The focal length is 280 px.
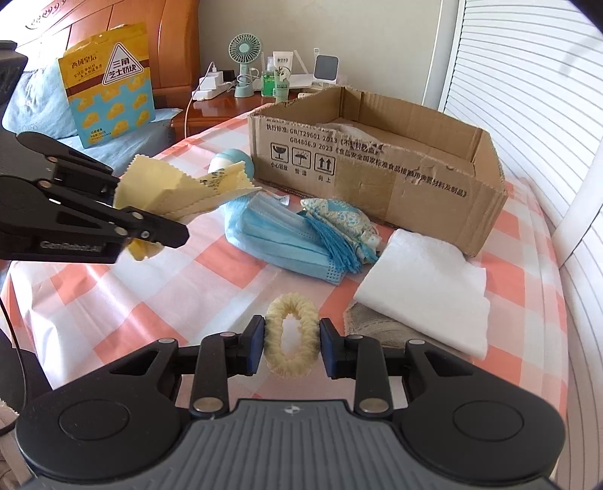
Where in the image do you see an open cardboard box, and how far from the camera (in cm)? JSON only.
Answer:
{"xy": [377, 177], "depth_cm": 22.9}

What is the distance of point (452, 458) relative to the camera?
36 millimetres

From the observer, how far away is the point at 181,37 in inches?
24.03

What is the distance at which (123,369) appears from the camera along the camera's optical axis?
6.8 centimetres

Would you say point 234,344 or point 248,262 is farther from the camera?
point 248,262

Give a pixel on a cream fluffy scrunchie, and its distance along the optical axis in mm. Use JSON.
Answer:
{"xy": [279, 362], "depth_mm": 126}

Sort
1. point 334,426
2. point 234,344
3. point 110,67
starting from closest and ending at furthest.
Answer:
point 334,426 < point 234,344 < point 110,67

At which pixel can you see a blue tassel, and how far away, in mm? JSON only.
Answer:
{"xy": [339, 215], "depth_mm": 224}

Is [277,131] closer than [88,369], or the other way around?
[88,369]

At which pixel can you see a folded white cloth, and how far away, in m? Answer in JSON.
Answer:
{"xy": [426, 278], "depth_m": 0.183}

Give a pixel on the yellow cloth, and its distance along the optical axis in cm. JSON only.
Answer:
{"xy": [169, 188], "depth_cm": 16.0}

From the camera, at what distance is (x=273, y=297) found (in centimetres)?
19.9

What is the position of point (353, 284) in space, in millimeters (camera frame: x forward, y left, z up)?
(212, -47, -20)

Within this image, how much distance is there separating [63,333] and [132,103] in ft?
2.269

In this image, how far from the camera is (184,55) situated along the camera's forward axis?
65.1 centimetres

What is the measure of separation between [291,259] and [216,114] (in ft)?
1.975

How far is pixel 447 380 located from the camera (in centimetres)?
6.0

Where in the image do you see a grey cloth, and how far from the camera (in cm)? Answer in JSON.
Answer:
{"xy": [377, 328], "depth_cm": 16.3}

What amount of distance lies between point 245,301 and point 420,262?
0.131 metres

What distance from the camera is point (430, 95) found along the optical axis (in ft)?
2.621

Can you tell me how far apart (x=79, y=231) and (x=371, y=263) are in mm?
205

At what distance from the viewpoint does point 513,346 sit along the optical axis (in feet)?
0.534

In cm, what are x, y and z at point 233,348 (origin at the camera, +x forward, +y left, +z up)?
(9.8, 2.1, -3.3)
